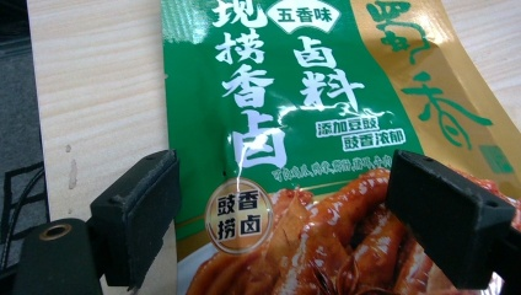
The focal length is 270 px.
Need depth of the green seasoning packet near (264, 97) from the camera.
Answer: 11.4 centimeters.
